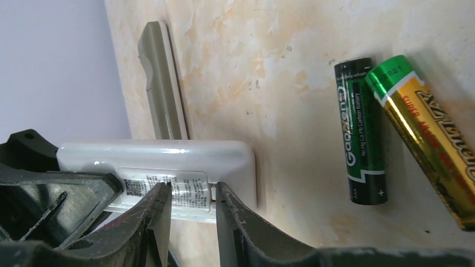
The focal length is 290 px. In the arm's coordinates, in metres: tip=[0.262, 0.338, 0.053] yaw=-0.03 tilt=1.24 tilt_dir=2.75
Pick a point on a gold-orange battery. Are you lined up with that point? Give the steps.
Gold-orange battery: at (421, 120)
Spot straight below the gripper: (199, 185)
Offset right in the image ≈ 0.075 m
Offset up in the image ≈ 0.066 m
Image right, in the arm's axes = (cos(yaw), sin(yaw)) = (cos(-0.03), sin(-0.03)) = (1.000, -0.030)
Image up, in the arm's axes = (-sin(yaw), cos(yaw)) = (0.030, 1.000)
Move = offset right * image right + offset up * image up = 0.075 * (1.000, -0.030) + 0.066 * (0.030, 1.000) = (0.077, 0.064) m
New position = tip + move = (0.262, 0.338) + (0.077, 0.064) = (0.339, 0.402) m
Distance to move = sqrt(0.077^2 + 0.064^2) = 0.100 m
Lined up (within 0.02 m)? 0.100 >= 0.02, so no
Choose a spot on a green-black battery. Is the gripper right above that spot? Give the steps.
Green-black battery: at (359, 106)
Spot straight below the gripper: (199, 185)
Offset right in the image ≈ 0.058 m
Offset up in the image ≈ 0.063 m
Image right, in the arm's axes = (cos(yaw), sin(yaw)) = (cos(-0.03), sin(-0.03)) = (1.000, -0.030)
Image up, in the arm's axes = (-sin(yaw), cos(yaw)) = (0.030, 1.000)
Move = offset right * image right + offset up * image up = 0.058 * (1.000, -0.030) + 0.063 * (0.030, 1.000) = (0.060, 0.061) m
New position = tip + move = (0.262, 0.338) + (0.060, 0.061) = (0.322, 0.399) m
Distance to move = sqrt(0.060^2 + 0.061^2) = 0.086 m
Lined up (within 0.02 m)? 0.086 >= 0.02, so no
